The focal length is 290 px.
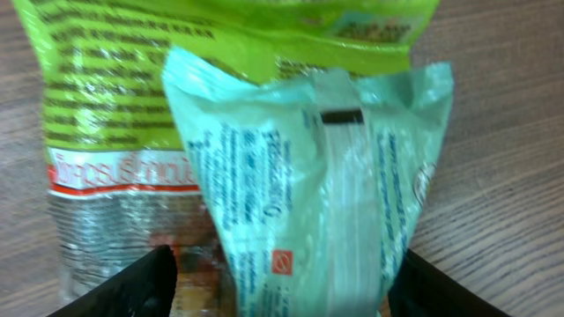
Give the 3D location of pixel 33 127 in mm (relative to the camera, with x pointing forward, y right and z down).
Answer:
(102, -90, -12)

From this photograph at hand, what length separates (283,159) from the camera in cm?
7.1

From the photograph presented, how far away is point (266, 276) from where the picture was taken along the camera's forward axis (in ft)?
0.235

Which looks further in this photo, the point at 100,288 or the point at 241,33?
the point at 241,33

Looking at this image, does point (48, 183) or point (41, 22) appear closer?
point (41, 22)

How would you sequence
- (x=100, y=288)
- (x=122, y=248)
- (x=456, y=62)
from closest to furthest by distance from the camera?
(x=100, y=288) → (x=122, y=248) → (x=456, y=62)

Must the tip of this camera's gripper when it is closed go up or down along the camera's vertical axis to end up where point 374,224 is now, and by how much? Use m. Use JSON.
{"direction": "up", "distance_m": 0.017}

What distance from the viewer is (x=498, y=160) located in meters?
0.164

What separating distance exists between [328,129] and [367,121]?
1.1cm

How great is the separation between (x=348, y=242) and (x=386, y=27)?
84 millimetres

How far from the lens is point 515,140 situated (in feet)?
0.544

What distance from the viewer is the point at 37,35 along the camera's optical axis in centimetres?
8.3

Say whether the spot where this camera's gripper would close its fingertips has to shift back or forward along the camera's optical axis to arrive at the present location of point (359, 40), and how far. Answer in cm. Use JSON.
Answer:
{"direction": "forward", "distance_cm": 2.1}

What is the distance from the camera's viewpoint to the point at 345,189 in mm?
72

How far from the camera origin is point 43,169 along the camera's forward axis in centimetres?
10.4

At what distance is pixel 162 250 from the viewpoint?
0.087 meters

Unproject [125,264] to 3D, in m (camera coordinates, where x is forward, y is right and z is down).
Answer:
(0.098, -0.054, 0.036)

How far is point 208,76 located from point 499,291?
0.214 meters

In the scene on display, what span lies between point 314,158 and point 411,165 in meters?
0.027

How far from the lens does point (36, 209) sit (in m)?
0.105

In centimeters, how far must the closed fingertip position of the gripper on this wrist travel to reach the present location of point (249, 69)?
6.7

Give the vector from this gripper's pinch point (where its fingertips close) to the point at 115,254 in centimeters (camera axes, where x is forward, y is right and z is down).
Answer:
(0.1, -5.6, -0.1)

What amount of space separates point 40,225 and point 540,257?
27.4cm

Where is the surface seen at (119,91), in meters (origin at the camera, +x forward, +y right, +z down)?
(0.083, -0.048, -0.020)

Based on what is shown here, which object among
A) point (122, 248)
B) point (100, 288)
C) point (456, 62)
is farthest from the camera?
point (456, 62)

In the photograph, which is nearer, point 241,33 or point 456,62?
point 241,33

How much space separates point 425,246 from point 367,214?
0.352 feet
